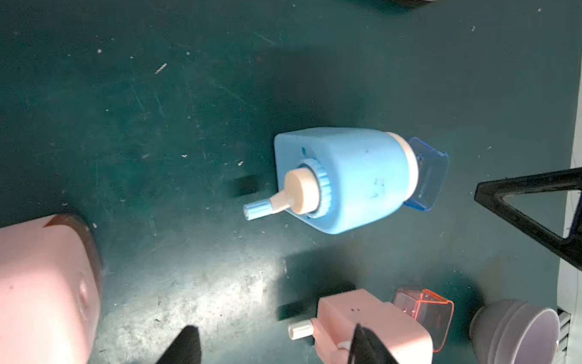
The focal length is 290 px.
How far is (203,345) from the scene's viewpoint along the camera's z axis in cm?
22.0

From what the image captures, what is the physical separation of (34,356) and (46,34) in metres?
0.150

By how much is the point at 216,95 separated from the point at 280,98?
0.161 ft

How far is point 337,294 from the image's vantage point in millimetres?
275

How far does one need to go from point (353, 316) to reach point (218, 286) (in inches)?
4.49

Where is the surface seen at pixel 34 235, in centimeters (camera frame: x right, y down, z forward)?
(-11.4, 2.3, 12.2)

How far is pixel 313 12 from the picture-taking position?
224 mm

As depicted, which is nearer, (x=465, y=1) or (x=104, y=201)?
(x=104, y=201)

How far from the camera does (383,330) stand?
0.752ft

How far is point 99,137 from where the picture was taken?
0.170m

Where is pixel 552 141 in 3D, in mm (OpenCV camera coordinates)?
(373, -53, 432)

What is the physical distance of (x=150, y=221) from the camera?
0.617 ft

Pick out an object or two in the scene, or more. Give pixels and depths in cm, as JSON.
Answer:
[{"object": "blue sharpener", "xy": [355, 182], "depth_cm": 16.1}]

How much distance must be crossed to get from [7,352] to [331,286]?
0.742ft

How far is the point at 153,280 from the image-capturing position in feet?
0.640

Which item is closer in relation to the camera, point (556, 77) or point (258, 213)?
point (258, 213)

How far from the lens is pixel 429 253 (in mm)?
336

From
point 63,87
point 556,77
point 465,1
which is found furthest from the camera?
point 556,77
